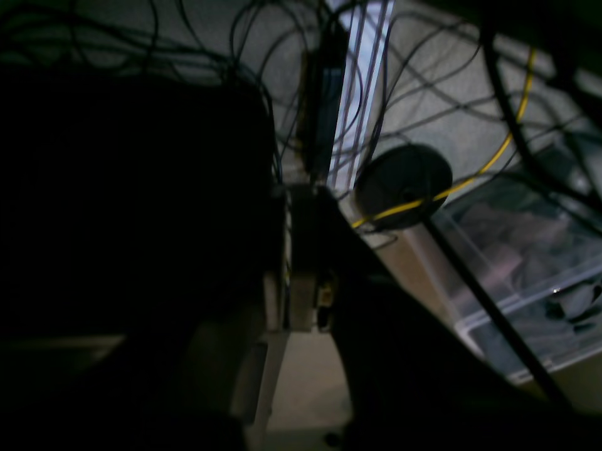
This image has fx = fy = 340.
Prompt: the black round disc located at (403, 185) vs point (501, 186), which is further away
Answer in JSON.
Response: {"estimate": "point (501, 186)"}

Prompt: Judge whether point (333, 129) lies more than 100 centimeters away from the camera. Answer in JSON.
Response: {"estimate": false}

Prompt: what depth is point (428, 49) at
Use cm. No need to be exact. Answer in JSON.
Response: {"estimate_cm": 56}

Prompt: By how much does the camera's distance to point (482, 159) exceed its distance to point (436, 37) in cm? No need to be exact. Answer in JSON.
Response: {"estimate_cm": 16}

